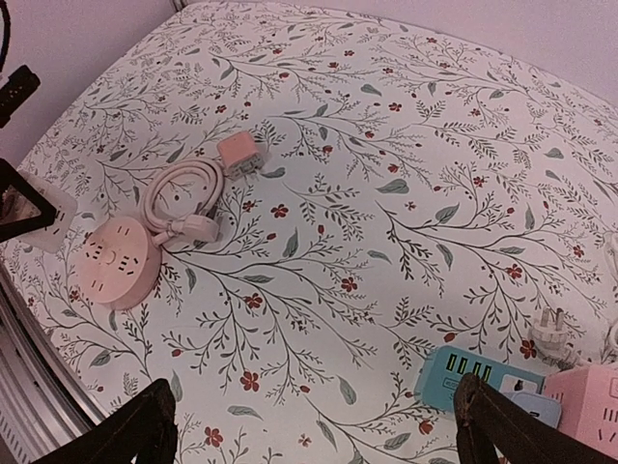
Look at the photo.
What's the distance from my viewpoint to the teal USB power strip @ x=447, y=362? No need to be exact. approximately 22 centimetres
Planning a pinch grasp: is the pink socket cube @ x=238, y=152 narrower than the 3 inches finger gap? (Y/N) Y
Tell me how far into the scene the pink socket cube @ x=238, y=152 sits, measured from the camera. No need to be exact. approximately 35 centimetres
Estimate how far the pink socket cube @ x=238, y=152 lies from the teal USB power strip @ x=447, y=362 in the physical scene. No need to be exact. approximately 29 centimetres
